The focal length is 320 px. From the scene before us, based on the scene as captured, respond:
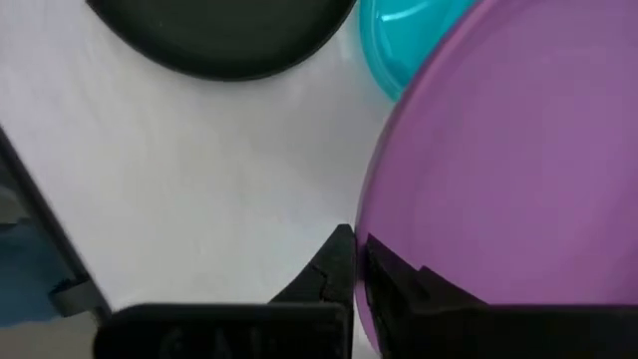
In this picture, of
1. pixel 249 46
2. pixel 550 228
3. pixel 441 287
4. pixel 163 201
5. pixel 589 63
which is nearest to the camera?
pixel 441 287

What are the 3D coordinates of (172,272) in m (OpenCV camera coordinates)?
(-0.134, 0.083, 0.291)

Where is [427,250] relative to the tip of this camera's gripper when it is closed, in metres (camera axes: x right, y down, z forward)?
(0.031, 0.009, 0.017)

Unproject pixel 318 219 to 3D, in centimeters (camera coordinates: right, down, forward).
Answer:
(-0.2, 3.5, 29.9)

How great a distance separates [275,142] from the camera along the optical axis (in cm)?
27.4

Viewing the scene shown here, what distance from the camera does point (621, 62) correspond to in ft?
0.398

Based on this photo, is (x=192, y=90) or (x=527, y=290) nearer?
(x=527, y=290)

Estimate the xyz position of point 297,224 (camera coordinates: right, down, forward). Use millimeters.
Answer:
(-21, 40, 297)

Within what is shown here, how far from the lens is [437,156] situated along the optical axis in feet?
0.377

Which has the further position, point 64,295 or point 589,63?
point 64,295

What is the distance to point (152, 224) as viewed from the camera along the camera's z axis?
0.911 ft

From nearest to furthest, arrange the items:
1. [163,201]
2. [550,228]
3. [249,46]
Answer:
1. [550,228]
2. [249,46]
3. [163,201]

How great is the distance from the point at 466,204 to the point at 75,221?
29.9 cm

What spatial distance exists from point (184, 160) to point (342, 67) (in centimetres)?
15.1

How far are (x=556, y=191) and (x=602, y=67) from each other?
50mm

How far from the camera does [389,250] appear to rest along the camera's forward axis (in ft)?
0.278

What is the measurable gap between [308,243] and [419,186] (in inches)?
7.90

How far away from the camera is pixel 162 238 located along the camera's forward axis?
0.282 meters

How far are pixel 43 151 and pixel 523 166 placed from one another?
0.322 m

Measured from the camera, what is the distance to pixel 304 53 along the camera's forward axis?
240mm

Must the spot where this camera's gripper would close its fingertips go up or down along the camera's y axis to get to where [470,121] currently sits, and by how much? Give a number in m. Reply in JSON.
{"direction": "up", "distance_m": 0.040}

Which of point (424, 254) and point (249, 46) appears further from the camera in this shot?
point (249, 46)

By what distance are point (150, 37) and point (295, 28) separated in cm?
10.4

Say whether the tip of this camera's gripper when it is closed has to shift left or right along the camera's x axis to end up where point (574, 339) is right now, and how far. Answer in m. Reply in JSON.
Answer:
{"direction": "right", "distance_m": 0.018}

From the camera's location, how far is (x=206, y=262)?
0.293 meters

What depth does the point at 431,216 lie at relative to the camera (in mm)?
122

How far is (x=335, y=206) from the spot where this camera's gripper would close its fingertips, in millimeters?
189
